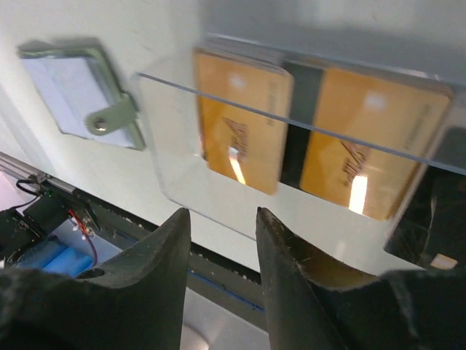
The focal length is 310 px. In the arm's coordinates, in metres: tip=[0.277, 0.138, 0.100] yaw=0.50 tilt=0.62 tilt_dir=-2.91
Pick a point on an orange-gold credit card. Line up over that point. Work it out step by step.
Orange-gold credit card: at (243, 136)
Spot straight below the gripper: (277, 152)
Gap right in the image ~ -0.024 m
Gap up in the image ~ 0.003 m
Image right, in the arm's axes = (cos(yaw), sin(yaw)) = (cos(0.50), sin(0.50)) = (0.878, 0.479)
Image up, in the arm's axes = (-sin(yaw), cos(yaw)) = (-0.479, 0.878)
Move = gap right * image right + gap up * image up = -0.024 * (0.878, 0.479) + 0.003 * (-0.479, 0.878) = (-0.023, -0.009) m
New position = tip + move = (0.277, 0.138) + (-0.023, -0.009) = (0.254, 0.129) m
Distance to move = sqrt((-0.023)**2 + (-0.009)**2) = 0.025 m
Lined up already (within 0.02 m)? 0.025 >= 0.02, so no
